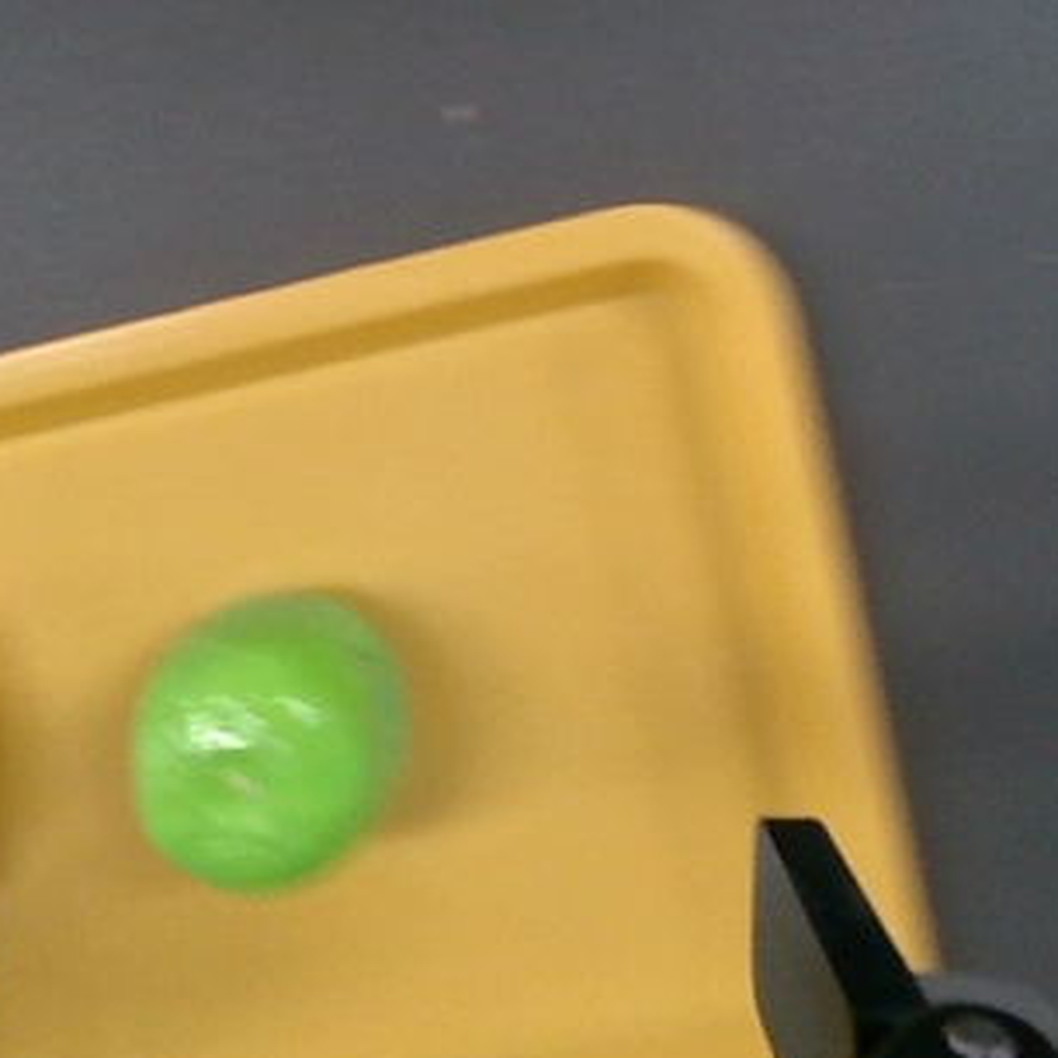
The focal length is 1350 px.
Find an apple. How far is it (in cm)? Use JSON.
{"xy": [272, 737], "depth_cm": 32.8}
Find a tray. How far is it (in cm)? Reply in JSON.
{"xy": [241, 338], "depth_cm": 36.2}
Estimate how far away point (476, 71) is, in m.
0.381
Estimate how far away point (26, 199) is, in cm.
38.9
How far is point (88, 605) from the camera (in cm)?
39.6
